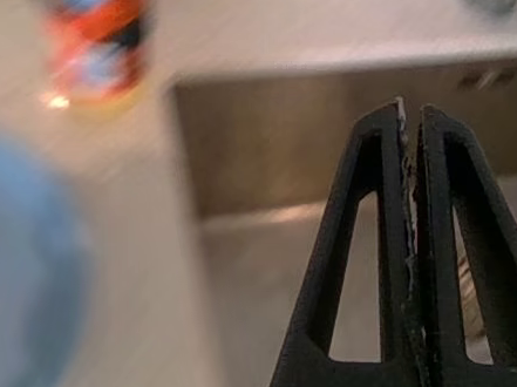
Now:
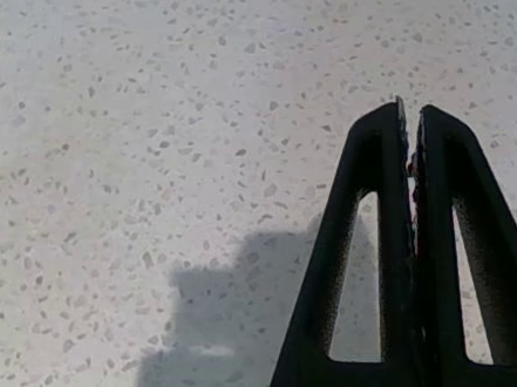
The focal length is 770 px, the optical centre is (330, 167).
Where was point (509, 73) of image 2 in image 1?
out of view
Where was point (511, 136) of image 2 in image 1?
out of view
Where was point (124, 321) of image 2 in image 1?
out of view
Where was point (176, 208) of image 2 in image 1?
out of view
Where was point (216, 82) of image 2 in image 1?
out of view
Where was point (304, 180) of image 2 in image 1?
out of view
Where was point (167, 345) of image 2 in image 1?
out of view
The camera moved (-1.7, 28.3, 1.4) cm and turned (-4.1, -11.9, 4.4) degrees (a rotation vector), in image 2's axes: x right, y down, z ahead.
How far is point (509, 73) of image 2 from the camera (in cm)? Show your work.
Match in image 1: out of view, so can't triangulate
Estimated depth ≈ 31.7 cm
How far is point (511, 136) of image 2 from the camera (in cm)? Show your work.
Match in image 1: out of view, so can't triangulate
Estimated depth ≈ 30.4 cm
